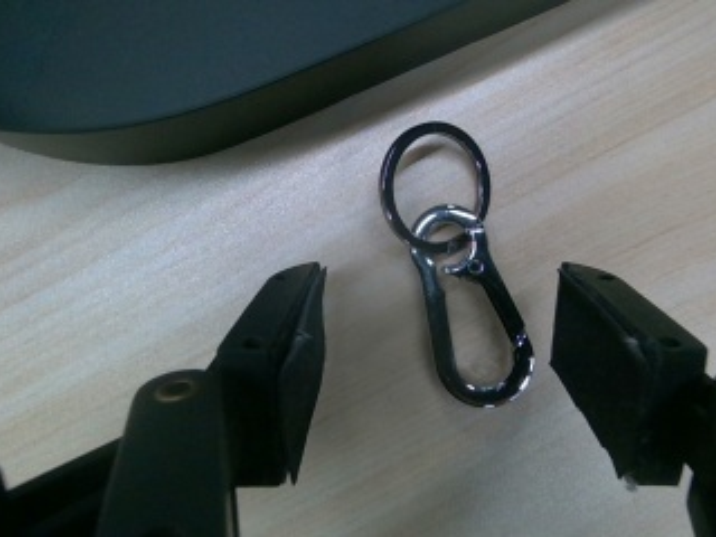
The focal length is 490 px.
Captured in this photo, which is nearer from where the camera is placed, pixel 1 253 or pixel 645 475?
pixel 645 475

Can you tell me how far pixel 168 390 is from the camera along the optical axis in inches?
2.61

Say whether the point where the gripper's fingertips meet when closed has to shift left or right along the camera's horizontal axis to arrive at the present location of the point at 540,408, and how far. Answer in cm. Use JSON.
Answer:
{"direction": "right", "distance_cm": 2.8}

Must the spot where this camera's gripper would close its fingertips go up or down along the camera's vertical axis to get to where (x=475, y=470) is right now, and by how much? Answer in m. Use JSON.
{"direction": "down", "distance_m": 0.043}

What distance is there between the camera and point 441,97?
4.59 inches

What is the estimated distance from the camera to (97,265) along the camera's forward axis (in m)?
0.116

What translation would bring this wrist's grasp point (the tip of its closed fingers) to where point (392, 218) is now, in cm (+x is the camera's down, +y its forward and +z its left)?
(-1.9, 0.1, 1.0)

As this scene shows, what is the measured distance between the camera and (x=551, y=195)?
0.385ft

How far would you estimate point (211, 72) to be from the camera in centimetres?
11.7

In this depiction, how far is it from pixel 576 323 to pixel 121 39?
11.8cm

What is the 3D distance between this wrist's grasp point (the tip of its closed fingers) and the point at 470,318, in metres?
0.012

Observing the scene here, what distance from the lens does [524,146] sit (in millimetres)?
117

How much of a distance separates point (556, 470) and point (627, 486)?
0.019 metres

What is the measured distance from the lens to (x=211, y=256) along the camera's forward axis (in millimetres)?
117

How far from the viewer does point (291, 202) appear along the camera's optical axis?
117 millimetres

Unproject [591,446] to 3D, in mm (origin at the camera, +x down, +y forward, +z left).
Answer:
(45, 119, -60)

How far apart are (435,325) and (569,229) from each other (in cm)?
4.2

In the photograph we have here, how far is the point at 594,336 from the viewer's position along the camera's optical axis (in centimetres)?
7.9

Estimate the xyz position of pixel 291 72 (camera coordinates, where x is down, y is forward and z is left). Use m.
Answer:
(-0.035, 0.089, 0.012)

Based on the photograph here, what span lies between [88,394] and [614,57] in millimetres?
151

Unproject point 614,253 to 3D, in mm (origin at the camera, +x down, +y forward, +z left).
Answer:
(-4, 118, -65)

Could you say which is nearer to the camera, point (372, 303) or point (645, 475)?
point (645, 475)

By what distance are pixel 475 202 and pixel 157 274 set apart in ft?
0.253
